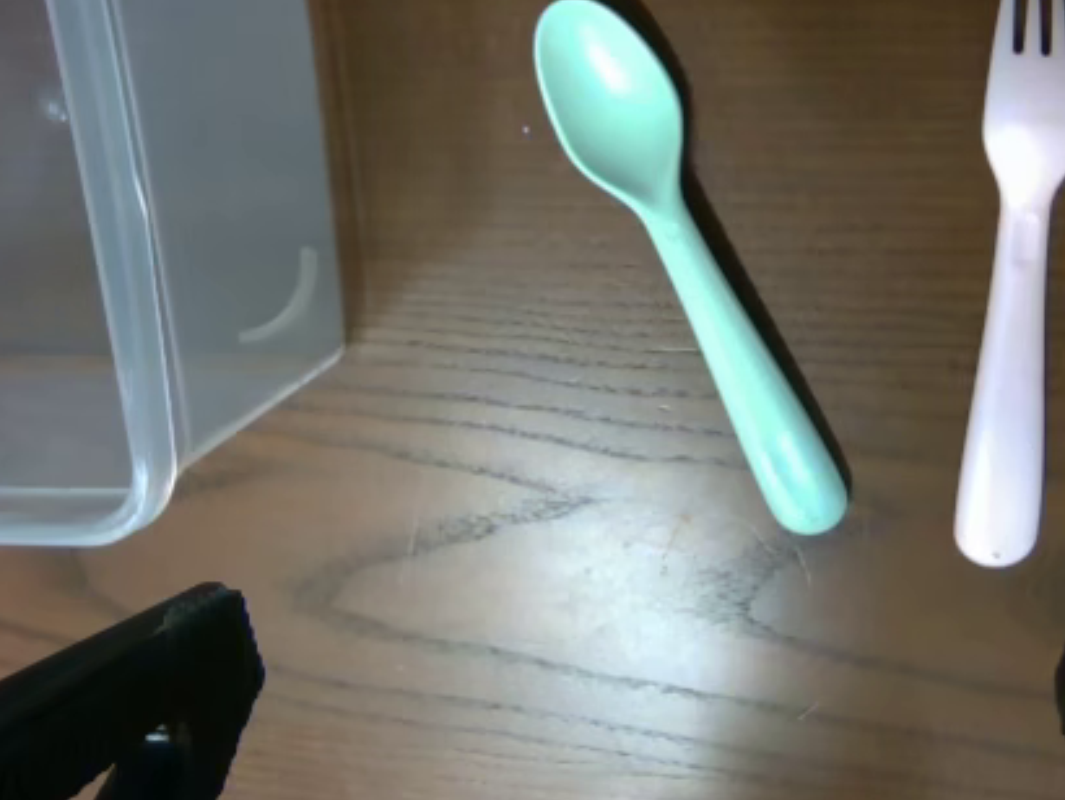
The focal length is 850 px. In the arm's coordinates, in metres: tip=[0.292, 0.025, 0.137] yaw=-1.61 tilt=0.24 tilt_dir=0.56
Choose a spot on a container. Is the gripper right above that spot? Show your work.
Container: at (9, 398)
Where the gripper would land: (717, 366)
Offset right in the image ~ -0.238 m
Offset up in the image ~ -0.024 m
Image right, in the arm's axes = (cos(yaw), sin(yaw)) = (cos(-1.61), sin(-1.61)) = (-0.039, -0.999)
Image up, in the arm's axes = (-sin(yaw), cos(yaw)) = (0.999, -0.039)
Move = offset right * image right + offset up * image up = -0.238 * (-0.039, -0.999) + (-0.024) * (0.999, -0.039) = (-0.015, 0.239) m
New position = tip + move = (0.292, 0.025) + (-0.015, 0.239) = (0.277, 0.264) m
Length of the move = sqrt((-0.015)**2 + 0.239**2) = 0.239 m
Lined up (within 0.02 m)? 0.239 >= 0.02, so no
